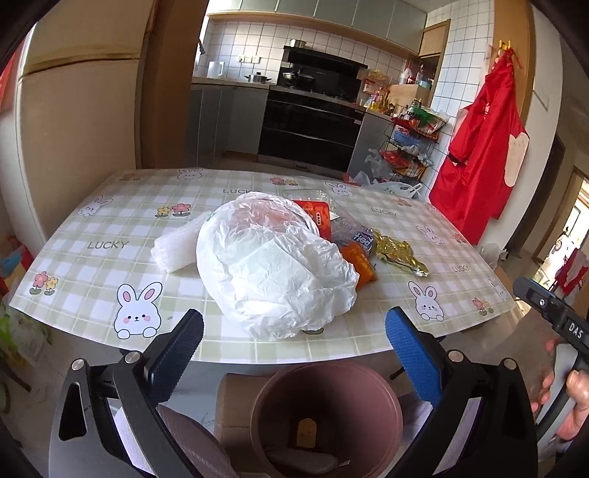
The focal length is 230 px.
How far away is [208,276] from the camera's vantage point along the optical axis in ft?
0.705

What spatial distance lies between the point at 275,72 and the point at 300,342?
269.4cm

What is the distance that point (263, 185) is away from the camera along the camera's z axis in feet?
1.985

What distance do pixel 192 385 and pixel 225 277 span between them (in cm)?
60.7

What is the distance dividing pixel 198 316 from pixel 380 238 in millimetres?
447

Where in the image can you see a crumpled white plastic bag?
[272, 265]

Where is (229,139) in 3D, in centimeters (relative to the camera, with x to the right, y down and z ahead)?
(-62.8, -103.1, 200.2)

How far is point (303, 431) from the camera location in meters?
0.400

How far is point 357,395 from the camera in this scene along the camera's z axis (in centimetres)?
38.0

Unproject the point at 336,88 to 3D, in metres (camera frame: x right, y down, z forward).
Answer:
(0.471, -1.687, 1.991)

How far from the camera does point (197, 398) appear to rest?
21.07 inches

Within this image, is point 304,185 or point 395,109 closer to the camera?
point 304,185

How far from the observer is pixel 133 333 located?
0.215 m

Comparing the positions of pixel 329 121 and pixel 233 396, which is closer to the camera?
pixel 233 396

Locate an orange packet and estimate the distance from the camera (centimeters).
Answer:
(359, 262), 37.7 centimeters

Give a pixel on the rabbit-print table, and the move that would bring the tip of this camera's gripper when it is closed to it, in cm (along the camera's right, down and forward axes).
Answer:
(110, 227), offset (-36.6, -6.9, 21.6)

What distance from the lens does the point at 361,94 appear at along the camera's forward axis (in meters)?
2.033

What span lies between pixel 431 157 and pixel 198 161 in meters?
1.733

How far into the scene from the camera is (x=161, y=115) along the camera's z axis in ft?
2.191

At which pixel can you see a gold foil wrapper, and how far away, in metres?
(399, 252), 0.456 metres

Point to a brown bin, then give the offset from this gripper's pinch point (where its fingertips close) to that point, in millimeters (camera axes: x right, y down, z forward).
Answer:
[326, 418], offset (82, 395, 301)

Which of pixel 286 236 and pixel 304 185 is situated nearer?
pixel 286 236
